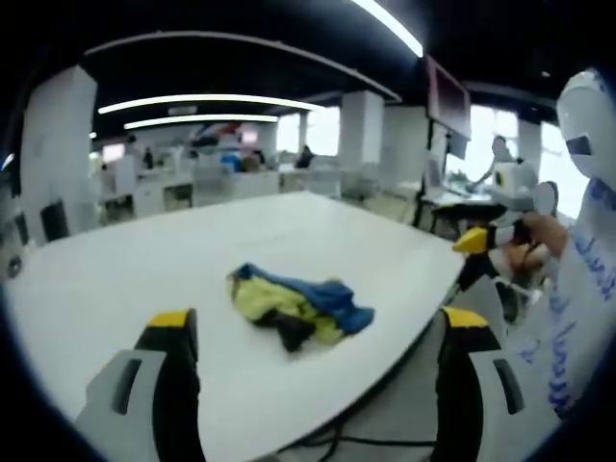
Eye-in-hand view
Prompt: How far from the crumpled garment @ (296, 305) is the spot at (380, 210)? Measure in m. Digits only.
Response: 3.70

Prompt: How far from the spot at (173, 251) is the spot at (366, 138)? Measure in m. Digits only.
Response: 4.53

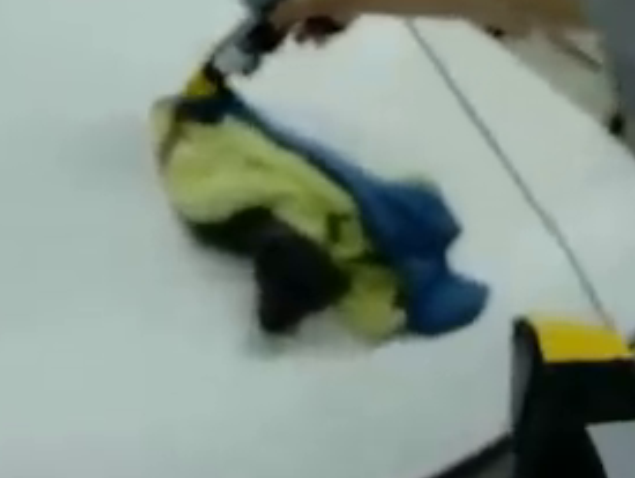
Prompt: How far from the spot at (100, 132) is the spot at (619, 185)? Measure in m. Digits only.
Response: 0.75

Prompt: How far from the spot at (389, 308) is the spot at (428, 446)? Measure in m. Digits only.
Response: 0.11

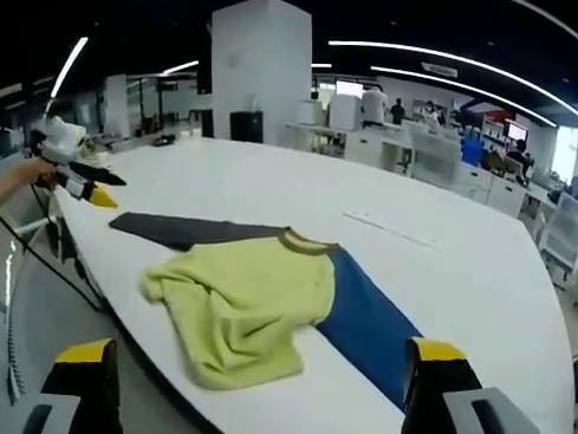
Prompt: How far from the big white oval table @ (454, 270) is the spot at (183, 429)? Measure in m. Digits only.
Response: 0.58

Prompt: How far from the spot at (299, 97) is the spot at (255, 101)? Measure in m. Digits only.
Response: 0.70

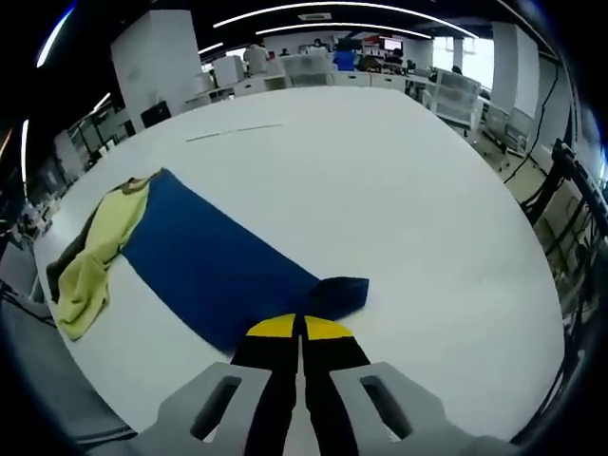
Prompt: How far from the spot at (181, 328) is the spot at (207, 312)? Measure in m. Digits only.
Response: 0.03

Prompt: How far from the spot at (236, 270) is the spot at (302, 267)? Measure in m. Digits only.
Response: 0.06

